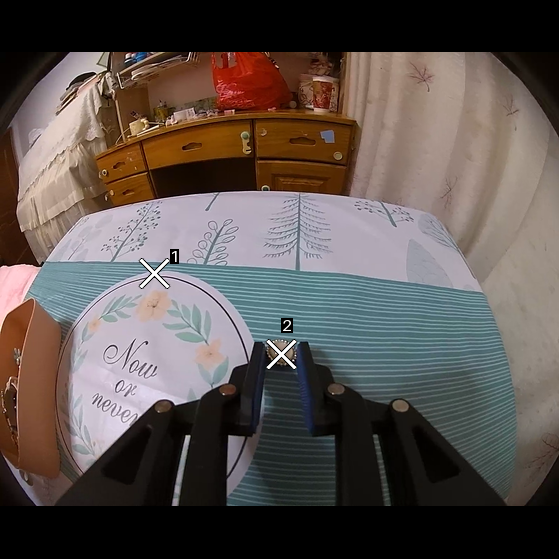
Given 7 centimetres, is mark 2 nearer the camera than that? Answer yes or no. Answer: no
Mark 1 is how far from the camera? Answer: 17.5 centimetres
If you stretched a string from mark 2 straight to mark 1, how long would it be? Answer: 13.9 centimetres
